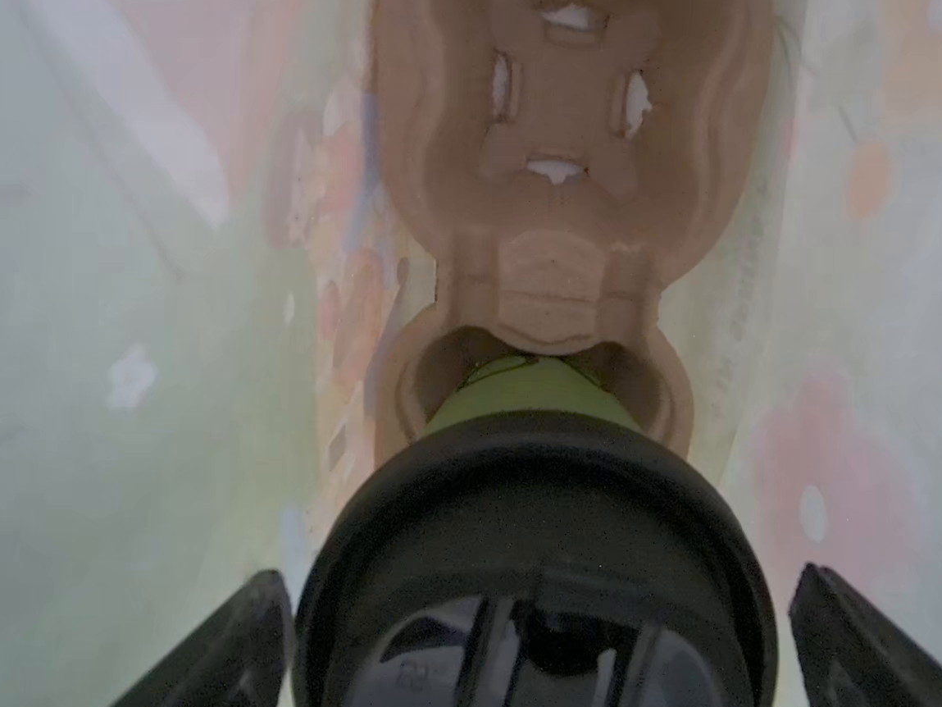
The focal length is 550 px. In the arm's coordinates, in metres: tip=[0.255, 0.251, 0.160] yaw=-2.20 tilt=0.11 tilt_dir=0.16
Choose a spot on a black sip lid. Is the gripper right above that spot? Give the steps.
Black sip lid: pixel (537, 618)
Spot straight below the gripper: (534, 601)
Gap right in the image ≈ 0.001 m
Gap up in the image ≈ 0.009 m (measured parallel to the ground, though from here the point appears below the landing spot)
Image right, in the arm's axes = (cos(yaw), sin(yaw)) = (cos(-2.20), sin(-2.20)) = (-0.589, -0.808)
Image up, in the arm's axes = (-sin(yaw), cos(yaw)) = (0.808, -0.589)
Move = gap right * image right + gap up * image up = 0.001 * (-0.589, -0.808) + 0.009 * (0.808, -0.589) = (0.007, -0.006) m
Goal = tip + move = (0.255, 0.251) + (0.007, -0.006) = (0.262, 0.245) m
Distance to move = sqrt(0.007^2 + (-0.006)^2) = 0.009 m
Lined up (within 0.02 m)? 0.009 < 0.02, so yes
